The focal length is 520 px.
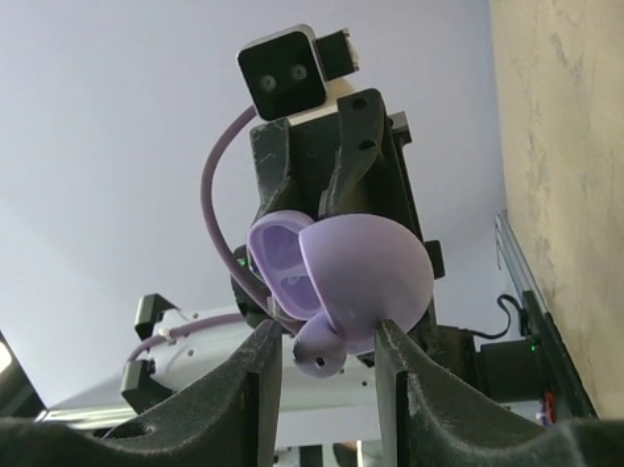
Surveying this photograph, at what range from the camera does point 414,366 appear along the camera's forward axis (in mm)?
101

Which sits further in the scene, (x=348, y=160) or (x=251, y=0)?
(x=251, y=0)

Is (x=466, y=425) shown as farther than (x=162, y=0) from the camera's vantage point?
No

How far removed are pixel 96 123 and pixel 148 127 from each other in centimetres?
7.8

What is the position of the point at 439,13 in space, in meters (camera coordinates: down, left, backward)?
(-0.268, -0.157, -0.647)

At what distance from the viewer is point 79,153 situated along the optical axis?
802 millimetres

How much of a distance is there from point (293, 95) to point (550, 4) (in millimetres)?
199

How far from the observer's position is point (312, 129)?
0.272 m

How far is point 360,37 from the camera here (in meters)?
0.674

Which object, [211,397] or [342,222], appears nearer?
[211,397]

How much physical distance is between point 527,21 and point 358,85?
0.958 ft

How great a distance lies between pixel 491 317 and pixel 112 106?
657 mm

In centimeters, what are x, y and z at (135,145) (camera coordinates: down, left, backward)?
(-12.8, 26.0, -78.2)

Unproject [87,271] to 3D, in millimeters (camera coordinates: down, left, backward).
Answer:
(65, 382, -893)

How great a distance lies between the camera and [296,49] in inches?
11.09

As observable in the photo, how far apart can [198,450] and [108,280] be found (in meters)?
0.904

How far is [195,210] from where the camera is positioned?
81.3cm

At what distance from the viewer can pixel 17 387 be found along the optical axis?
7.067 ft

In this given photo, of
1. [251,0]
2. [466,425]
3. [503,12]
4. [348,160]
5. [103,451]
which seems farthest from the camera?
[251,0]

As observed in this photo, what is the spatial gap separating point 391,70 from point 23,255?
68.3 centimetres

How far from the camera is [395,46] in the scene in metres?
0.671

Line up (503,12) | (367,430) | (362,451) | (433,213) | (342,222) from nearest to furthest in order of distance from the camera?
(342,222), (503,12), (433,213), (367,430), (362,451)

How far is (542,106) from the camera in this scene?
0.417 m
